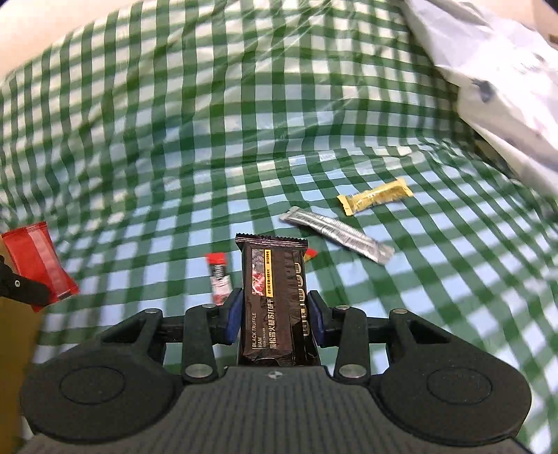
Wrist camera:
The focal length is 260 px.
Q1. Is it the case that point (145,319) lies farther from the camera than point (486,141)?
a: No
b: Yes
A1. a

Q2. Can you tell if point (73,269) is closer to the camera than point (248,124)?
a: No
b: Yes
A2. b

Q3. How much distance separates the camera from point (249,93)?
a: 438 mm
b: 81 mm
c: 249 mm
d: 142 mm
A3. a

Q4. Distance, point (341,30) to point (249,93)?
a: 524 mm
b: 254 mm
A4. b

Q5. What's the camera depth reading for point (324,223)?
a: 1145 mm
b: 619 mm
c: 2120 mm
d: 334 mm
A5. d

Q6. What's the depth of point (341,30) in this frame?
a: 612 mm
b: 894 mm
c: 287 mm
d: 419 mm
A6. d

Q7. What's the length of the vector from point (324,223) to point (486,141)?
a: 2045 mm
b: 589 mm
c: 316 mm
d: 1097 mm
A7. b

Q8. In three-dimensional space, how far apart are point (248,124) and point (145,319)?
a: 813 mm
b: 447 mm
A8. b

